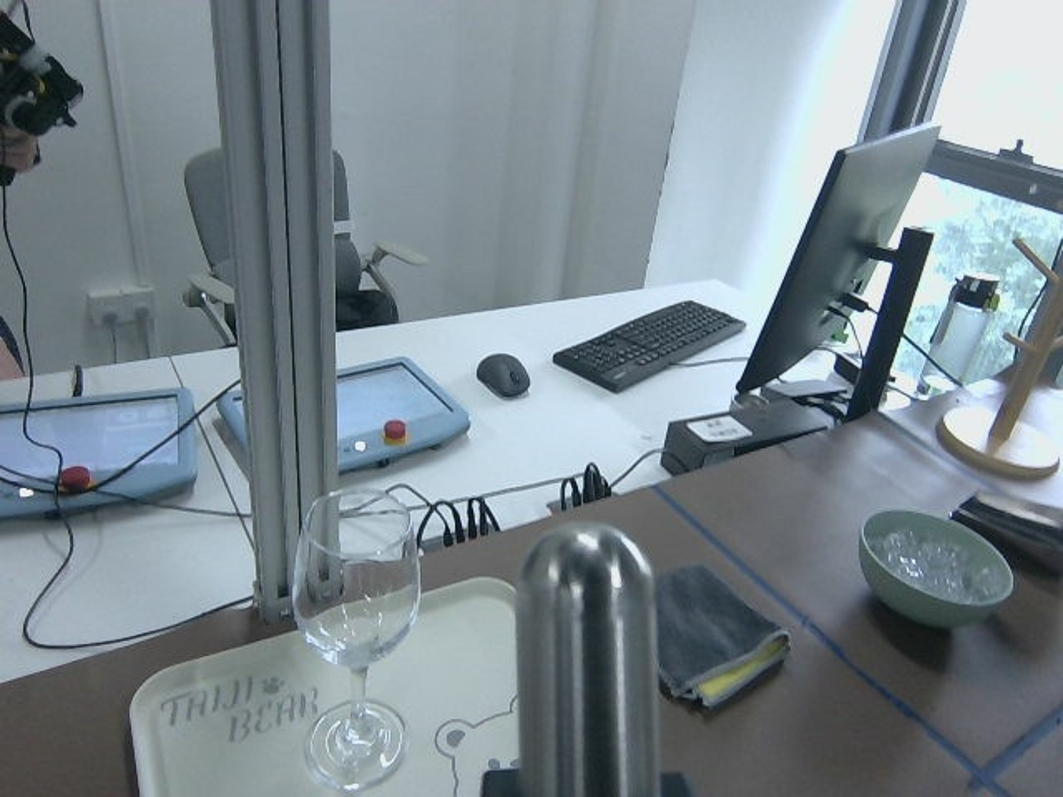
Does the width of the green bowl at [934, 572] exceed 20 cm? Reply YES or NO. NO.
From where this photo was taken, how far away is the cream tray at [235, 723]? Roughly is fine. 55 cm.
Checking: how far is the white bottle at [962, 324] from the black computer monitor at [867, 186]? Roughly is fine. 44 cm.
